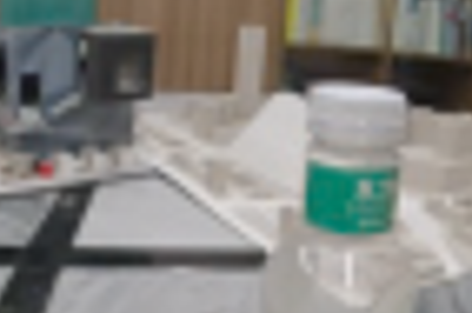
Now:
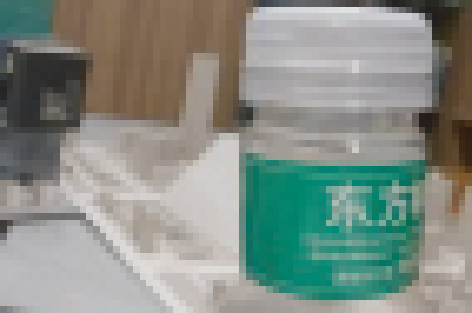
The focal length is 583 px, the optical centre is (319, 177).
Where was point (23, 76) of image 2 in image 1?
[97, 57]
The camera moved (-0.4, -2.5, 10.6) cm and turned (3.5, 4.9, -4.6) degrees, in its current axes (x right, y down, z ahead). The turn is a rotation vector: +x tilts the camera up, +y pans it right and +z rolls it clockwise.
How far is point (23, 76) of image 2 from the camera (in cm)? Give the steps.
Same point in image 1: (97, 57)
Lens distortion: too large to triangulate
Depth ≈ 59.1 cm
